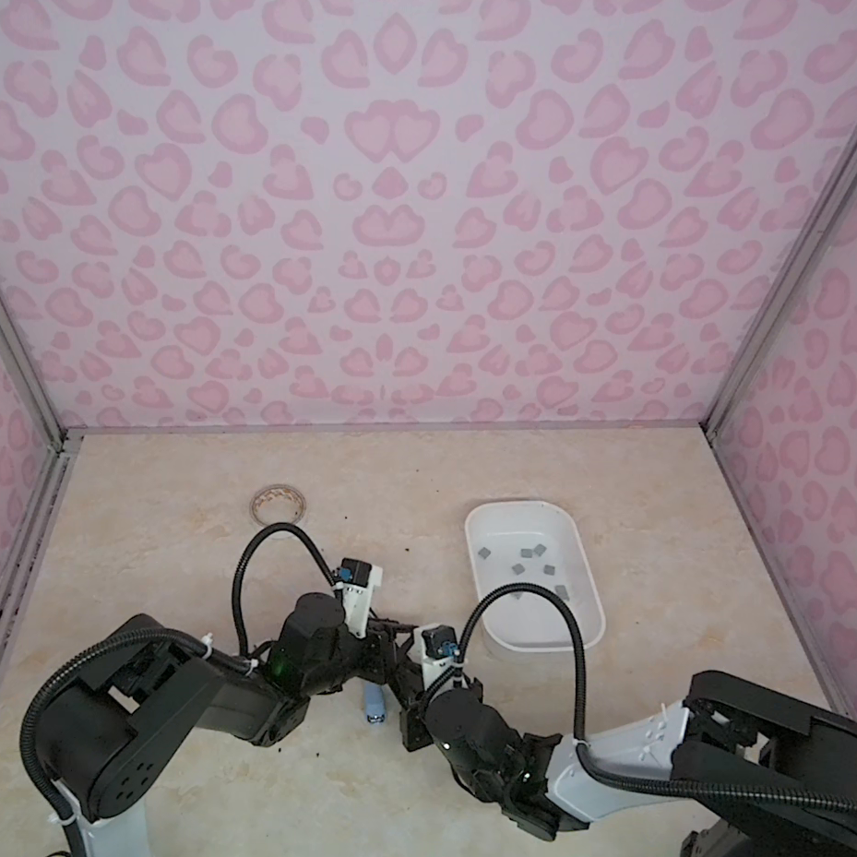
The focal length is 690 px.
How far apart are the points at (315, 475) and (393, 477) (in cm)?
13.3
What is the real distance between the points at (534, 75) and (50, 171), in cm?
63.5
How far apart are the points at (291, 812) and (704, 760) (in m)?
0.52
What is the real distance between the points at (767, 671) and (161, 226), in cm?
104.3
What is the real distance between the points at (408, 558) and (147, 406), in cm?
54.2
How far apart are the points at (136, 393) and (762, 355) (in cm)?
104.6
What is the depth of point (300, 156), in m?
0.92
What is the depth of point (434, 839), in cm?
80.9
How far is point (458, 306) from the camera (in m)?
1.08
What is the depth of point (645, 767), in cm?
53.0
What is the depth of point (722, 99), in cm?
85.9
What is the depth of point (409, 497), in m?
1.14
